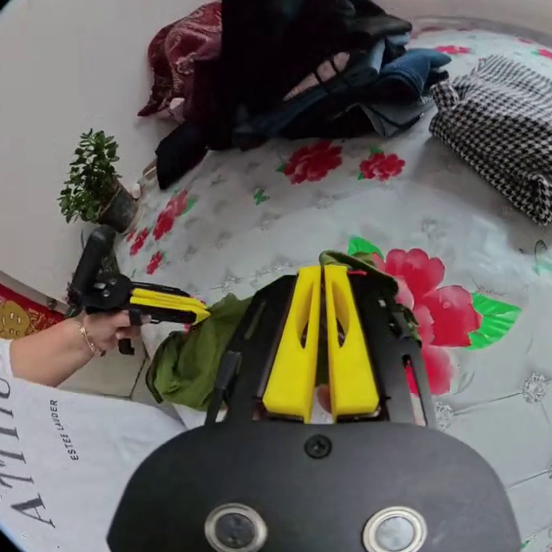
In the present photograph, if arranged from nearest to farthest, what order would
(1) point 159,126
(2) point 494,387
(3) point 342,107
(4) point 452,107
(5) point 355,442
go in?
1. (5) point 355,442
2. (2) point 494,387
3. (4) point 452,107
4. (3) point 342,107
5. (1) point 159,126

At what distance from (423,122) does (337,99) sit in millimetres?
244

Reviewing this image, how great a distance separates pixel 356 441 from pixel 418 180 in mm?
498

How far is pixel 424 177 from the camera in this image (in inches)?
14.76

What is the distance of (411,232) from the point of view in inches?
13.84

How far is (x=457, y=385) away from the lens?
0.734ft

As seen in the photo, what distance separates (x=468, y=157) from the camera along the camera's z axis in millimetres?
305

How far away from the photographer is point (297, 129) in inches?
23.93

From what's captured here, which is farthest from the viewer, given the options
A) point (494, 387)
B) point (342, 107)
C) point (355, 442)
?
point (342, 107)

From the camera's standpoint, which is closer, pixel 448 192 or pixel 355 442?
pixel 355 442

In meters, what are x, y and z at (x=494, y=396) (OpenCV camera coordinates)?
(0.292, 0.171, 0.185)

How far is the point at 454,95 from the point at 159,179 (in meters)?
1.340

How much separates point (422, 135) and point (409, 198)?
0.222 metres

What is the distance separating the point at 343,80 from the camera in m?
0.373

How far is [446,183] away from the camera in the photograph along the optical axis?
0.343 metres

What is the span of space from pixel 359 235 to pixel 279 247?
0.591ft

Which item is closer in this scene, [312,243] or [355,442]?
[355,442]

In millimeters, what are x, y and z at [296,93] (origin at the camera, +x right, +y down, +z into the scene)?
(37, -473, 472)

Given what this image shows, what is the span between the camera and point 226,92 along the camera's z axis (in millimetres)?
575

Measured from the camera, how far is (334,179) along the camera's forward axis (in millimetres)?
507

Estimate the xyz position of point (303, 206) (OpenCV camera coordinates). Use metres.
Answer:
(0.063, -0.167, 0.524)

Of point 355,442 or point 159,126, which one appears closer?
point 355,442

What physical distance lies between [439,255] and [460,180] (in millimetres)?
185
